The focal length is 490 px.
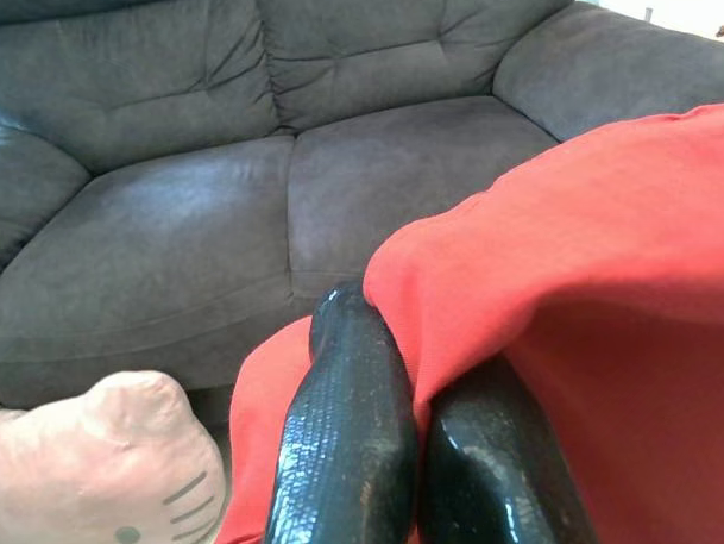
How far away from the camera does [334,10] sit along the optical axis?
38.42 inches

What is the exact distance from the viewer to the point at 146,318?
698 millimetres

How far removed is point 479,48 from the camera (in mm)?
997

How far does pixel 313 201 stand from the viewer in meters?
0.77

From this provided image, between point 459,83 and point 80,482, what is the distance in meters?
0.99

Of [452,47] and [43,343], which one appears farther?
[452,47]

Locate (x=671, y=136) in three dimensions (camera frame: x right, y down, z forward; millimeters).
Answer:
(51, -22, 77)

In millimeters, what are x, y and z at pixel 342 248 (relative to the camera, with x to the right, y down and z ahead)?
(-28, -35, 699)

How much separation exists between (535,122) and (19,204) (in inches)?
37.53

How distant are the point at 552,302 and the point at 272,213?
740 mm

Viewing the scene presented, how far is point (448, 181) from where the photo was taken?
2.418 feet

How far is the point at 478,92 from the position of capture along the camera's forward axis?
1.02m

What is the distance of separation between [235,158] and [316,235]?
32.6 cm

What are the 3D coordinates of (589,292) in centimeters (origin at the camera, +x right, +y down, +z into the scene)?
(2.9, 0.3, 6.1)

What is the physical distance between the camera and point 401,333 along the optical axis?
0.07 metres

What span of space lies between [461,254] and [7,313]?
84.4 centimetres

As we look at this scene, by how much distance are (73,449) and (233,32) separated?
0.83 m

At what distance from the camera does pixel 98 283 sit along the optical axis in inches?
28.14

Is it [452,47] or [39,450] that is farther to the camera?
[452,47]

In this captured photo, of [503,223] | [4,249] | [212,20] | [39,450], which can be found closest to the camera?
[503,223]

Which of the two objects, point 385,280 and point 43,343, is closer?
point 385,280

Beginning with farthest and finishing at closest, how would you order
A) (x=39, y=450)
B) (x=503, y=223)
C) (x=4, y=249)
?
(x=4, y=249), (x=39, y=450), (x=503, y=223)

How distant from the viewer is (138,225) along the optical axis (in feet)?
2.58
